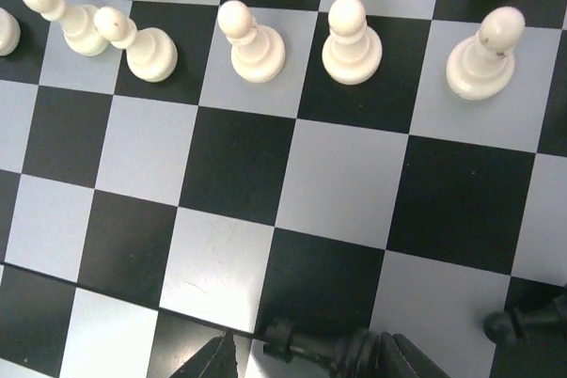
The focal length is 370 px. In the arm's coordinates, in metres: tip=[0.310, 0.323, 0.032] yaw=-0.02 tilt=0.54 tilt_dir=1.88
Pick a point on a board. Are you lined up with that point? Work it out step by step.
Board: at (176, 211)
Spot straight below the gripper: (308, 353)
Offset right in the picture ≈ -0.042 m
Offset up in the picture ≈ 0.039 m
Picture right, in the arm's axes = (cos(yaw), sin(yaw)) = (cos(-0.02), sin(-0.02)) = (1.000, -0.020)
Picture up, in the arm's axes = (-sin(yaw), cos(yaw)) = (0.020, 1.000)
Move = offset right * picture right + offset up * picture up = -0.042 * (1.000, -0.020) + 0.039 * (0.020, 1.000) = (-0.041, 0.040) m
New position = tip + move = (0.310, 0.323) + (-0.041, 0.040) = (0.269, 0.363) m
Length of the move = sqrt((-0.041)^2 + 0.040^2) = 0.057 m
Lined up (within 0.02 m)? 0.057 >= 0.02, so no
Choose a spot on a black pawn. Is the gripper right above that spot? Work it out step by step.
Black pawn: at (348, 356)
Spot straight below the gripper: (308, 353)
Offset right in the picture ≈ 0.011 m
Offset up in the picture ≈ 0.000 m
Picture right, in the arm's axes = (cos(yaw), sin(yaw)) = (cos(-0.02), sin(-0.02)) = (1.000, -0.020)
Picture up, in the arm's axes = (-sin(yaw), cos(yaw)) = (0.020, 1.000)
Move = offset right * picture right + offset up * picture up = 0.011 * (1.000, -0.020) + 0.000 * (0.020, 1.000) = (0.011, 0.000) m
New position = tip + move = (0.310, 0.323) + (0.011, 0.000) = (0.321, 0.323) m
Length of the move = sqrt(0.011^2 + 0.000^2) = 0.011 m
Lined up (within 0.02 m)? 0.011 < 0.02, so yes
